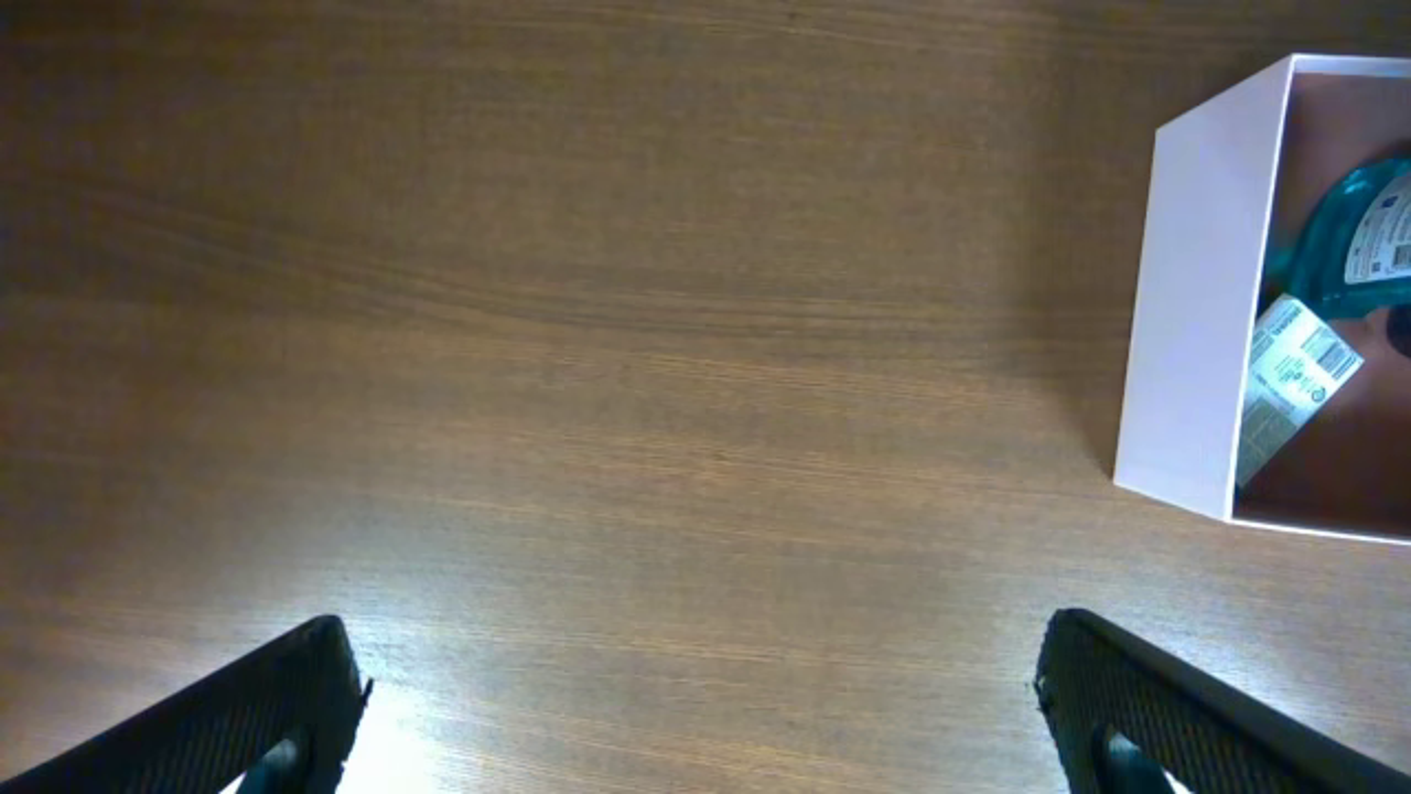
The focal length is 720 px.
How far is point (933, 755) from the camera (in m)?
0.399
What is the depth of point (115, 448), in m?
0.424
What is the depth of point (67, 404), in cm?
42.5
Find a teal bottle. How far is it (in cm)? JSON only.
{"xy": [1345, 267], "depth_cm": 33.3}
